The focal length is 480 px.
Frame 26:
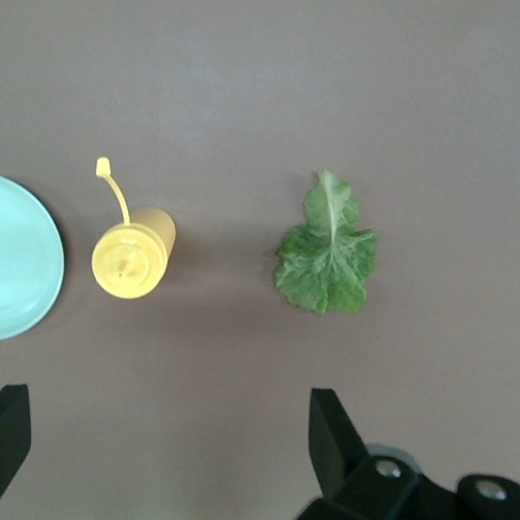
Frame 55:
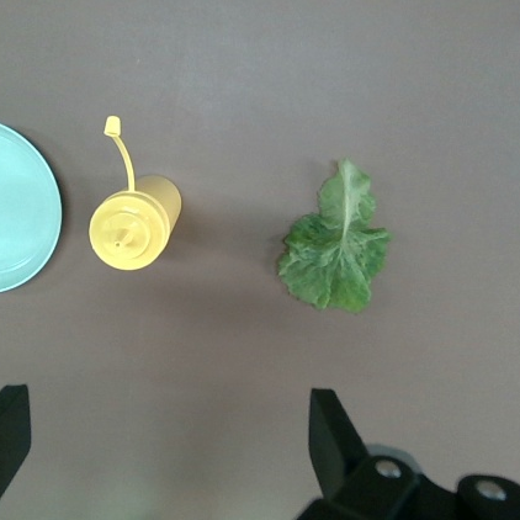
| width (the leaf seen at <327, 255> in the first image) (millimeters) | 108 |
